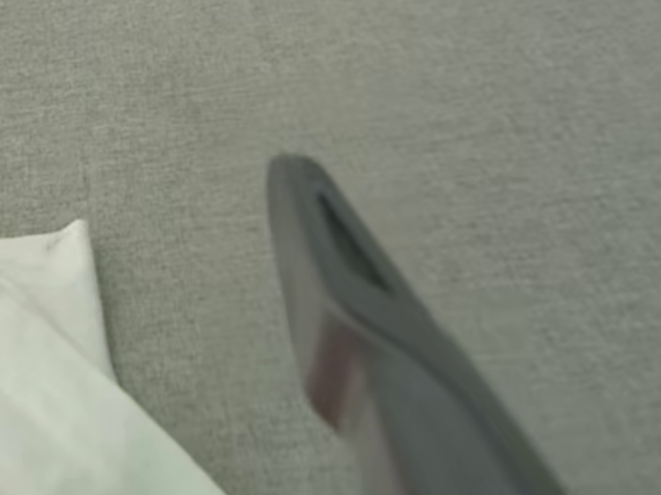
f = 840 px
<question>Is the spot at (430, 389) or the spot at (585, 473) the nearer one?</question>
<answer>The spot at (430, 389).</answer>
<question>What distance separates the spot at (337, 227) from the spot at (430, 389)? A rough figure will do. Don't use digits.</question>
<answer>Two centimetres.</answer>
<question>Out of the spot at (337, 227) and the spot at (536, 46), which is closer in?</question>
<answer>The spot at (337, 227).</answer>
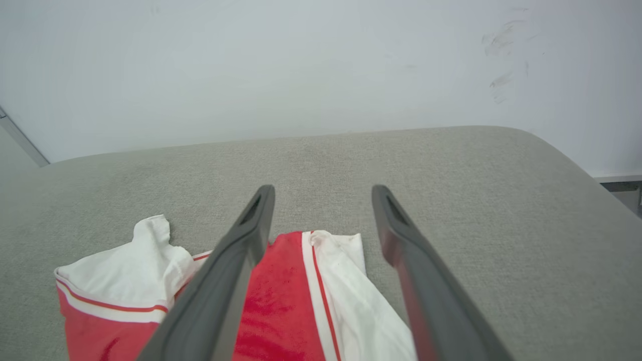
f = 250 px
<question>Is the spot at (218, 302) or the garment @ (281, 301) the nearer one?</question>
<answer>The spot at (218, 302).</answer>
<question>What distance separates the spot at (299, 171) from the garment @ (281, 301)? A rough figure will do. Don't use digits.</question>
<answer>Nineteen centimetres.</answer>
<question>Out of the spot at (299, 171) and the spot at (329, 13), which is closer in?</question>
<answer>The spot at (299, 171).</answer>
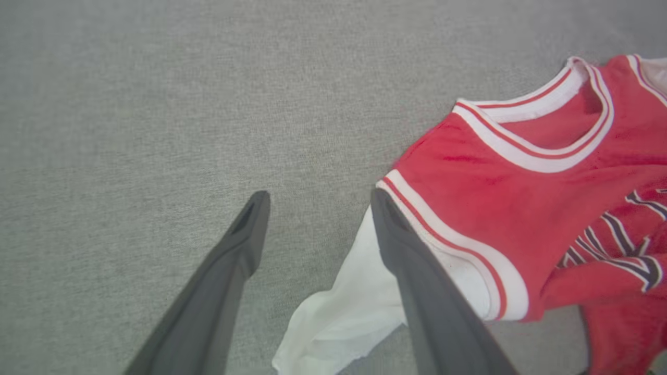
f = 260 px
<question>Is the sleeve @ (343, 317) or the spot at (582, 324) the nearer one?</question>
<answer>The sleeve @ (343, 317).</answer>
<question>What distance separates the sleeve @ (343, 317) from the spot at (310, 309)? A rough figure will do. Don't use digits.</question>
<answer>Two centimetres.</answer>
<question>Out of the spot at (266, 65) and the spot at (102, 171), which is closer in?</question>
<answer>The spot at (102, 171).</answer>
